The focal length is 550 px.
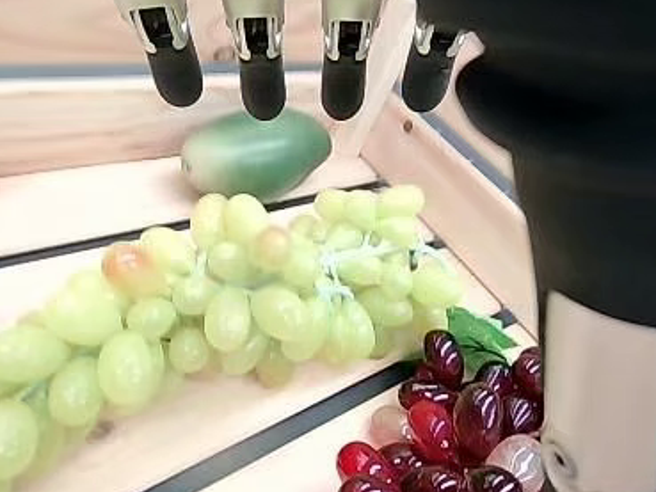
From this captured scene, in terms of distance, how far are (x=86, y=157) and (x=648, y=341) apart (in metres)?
0.342

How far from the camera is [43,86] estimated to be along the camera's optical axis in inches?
12.08

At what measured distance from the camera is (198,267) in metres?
0.244

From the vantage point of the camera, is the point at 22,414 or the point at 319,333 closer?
the point at 22,414

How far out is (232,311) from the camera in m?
0.234

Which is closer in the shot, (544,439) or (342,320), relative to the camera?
(544,439)

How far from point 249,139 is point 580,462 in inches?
11.85

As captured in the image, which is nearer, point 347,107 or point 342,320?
point 347,107

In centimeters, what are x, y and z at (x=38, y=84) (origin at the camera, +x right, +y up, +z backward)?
(-15.5, 8.6, -30.4)

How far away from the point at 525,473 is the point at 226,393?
139 mm

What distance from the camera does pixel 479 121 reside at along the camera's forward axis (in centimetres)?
7.0

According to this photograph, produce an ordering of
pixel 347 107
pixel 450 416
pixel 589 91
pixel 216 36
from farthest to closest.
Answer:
pixel 216 36, pixel 450 416, pixel 347 107, pixel 589 91

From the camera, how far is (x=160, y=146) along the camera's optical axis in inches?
14.77

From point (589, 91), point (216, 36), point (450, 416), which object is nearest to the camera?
point (589, 91)

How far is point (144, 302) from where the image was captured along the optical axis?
228 millimetres

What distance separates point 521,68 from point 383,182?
39.6cm

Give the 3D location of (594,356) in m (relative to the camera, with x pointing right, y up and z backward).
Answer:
(0.037, -0.015, -0.077)

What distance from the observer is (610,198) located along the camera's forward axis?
6.1 cm

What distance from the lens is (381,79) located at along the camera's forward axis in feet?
1.402

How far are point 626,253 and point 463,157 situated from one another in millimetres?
340

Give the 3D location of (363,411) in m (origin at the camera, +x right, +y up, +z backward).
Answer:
(0.018, -0.086, -0.285)

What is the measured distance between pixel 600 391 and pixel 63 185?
32.5 cm

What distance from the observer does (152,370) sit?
21.8cm
